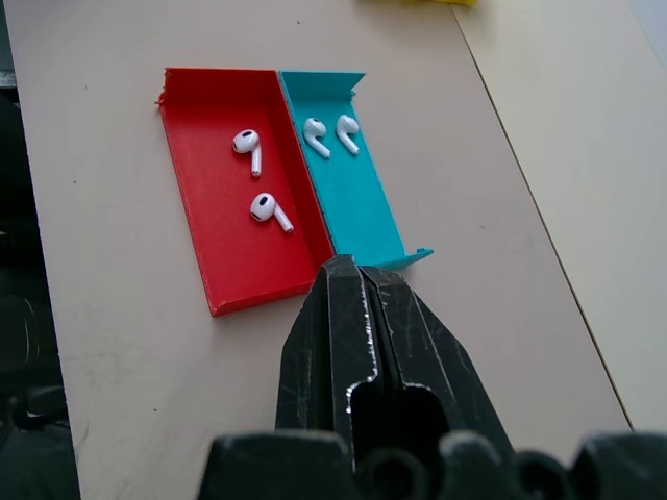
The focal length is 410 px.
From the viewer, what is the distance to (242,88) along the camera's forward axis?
273 mm

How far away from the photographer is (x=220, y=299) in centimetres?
23.8

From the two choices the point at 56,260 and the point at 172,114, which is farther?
the point at 172,114

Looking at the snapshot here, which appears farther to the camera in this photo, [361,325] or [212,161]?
[212,161]

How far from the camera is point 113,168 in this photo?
0.243 m

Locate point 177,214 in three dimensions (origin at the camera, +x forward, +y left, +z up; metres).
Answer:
(0.249, 0.091, 0.021)

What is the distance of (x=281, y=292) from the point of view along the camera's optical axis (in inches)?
9.39

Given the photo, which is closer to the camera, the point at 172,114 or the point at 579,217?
the point at 172,114

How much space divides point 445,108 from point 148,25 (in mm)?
257

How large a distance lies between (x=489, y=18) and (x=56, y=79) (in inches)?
17.48

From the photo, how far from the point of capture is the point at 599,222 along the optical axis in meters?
0.424

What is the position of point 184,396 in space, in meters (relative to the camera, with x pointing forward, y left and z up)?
(0.218, 0.076, -0.078)

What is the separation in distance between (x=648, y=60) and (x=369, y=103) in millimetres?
533

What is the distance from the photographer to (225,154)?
270 mm

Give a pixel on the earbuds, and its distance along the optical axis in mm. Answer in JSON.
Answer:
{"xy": [314, 129], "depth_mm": 296}

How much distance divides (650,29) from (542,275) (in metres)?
0.507

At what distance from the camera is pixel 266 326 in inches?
9.71

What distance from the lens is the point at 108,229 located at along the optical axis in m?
0.231
